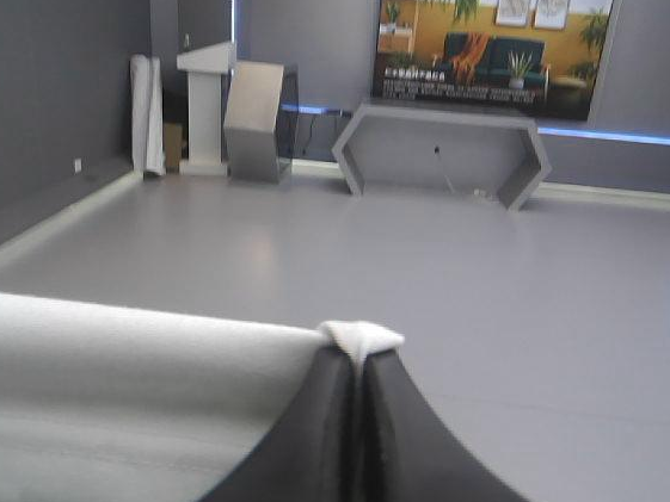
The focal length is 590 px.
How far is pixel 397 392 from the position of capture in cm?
9.9

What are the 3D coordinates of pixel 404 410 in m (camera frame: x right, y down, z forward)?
(0.011, 0.025, 0.092)

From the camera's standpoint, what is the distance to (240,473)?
0.077 metres

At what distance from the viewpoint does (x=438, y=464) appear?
78mm

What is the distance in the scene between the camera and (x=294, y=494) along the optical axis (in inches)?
2.78

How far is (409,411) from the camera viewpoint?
0.303 feet

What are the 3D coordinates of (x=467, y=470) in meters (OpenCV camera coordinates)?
(0.017, 0.029, 0.078)

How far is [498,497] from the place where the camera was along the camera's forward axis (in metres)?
0.070

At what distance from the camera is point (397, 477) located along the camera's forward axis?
7.5cm

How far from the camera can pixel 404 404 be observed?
0.095m

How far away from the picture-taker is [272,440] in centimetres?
8.5
